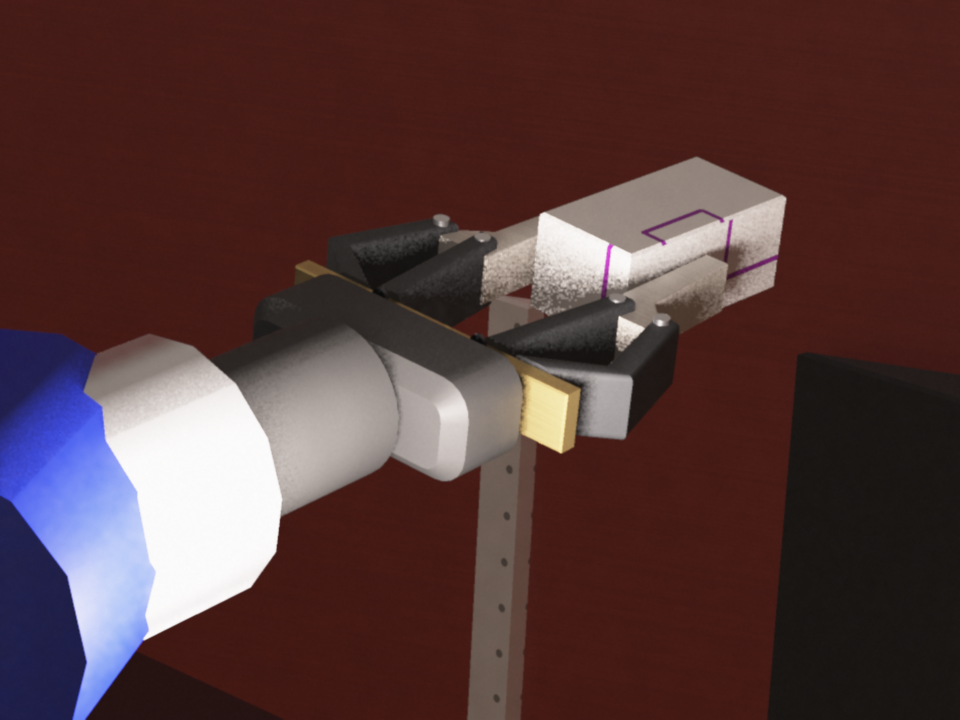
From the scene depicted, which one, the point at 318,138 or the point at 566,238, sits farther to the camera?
the point at 318,138

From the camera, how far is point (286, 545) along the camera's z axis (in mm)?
3434

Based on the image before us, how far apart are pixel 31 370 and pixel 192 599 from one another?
6.6 cm

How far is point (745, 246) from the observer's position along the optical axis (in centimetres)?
89.6

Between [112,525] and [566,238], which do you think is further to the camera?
[566,238]

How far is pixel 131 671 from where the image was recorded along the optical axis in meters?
1.365

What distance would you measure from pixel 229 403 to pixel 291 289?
8.9 centimetres

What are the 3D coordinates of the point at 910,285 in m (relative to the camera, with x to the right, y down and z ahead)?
(0.423, -0.073, 3.115)

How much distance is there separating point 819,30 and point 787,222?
195 mm

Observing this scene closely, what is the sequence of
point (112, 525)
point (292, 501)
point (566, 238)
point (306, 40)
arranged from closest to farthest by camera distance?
1. point (112, 525)
2. point (292, 501)
3. point (566, 238)
4. point (306, 40)

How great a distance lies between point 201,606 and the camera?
2.447 ft

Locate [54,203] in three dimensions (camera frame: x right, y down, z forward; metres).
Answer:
(-0.459, -0.169, 3.425)

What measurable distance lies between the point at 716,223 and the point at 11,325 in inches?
104.94

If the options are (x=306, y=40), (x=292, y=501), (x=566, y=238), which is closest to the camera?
(x=292, y=501)

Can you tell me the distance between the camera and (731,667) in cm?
328.7

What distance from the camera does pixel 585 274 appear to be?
871 millimetres

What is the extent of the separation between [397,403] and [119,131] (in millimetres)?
2621

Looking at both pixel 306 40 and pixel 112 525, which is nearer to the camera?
pixel 112 525

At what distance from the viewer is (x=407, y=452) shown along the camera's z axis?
0.795 m

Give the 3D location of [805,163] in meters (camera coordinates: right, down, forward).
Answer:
(0.320, -0.193, 3.121)

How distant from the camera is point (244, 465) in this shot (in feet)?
2.411

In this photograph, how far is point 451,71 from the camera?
3226 millimetres

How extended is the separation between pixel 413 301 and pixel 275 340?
68 millimetres
